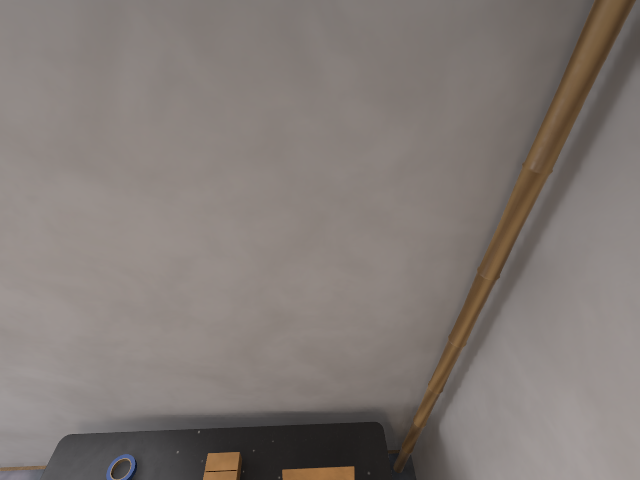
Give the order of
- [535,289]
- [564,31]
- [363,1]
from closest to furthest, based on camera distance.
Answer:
[363,1], [564,31], [535,289]

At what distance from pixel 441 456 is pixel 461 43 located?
1802 mm

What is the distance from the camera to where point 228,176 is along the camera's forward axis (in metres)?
0.887

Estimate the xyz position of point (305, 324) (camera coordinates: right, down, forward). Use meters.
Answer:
(-0.056, 0.328, 1.309)

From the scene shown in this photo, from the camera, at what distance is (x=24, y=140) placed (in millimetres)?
804

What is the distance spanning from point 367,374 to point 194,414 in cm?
94.0

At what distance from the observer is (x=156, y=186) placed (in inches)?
35.32

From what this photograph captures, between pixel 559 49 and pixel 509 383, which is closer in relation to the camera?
pixel 559 49

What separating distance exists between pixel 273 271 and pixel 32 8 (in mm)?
823

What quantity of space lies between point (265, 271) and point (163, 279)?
340mm

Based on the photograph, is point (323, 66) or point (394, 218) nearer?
point (323, 66)

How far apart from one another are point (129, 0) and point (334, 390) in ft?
5.340

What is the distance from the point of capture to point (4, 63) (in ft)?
2.294

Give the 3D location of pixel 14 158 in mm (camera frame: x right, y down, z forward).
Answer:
(-752, -201, 831)

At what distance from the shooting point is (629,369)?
68.2 centimetres

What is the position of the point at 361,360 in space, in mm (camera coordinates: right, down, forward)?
(184, 533, 1493)

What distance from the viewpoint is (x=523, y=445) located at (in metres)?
1.027

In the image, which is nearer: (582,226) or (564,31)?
(564,31)

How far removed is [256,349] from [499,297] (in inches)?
37.25

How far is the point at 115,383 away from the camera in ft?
5.018

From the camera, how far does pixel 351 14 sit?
67.0cm

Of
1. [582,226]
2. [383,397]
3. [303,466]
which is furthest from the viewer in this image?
[383,397]

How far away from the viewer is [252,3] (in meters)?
0.652
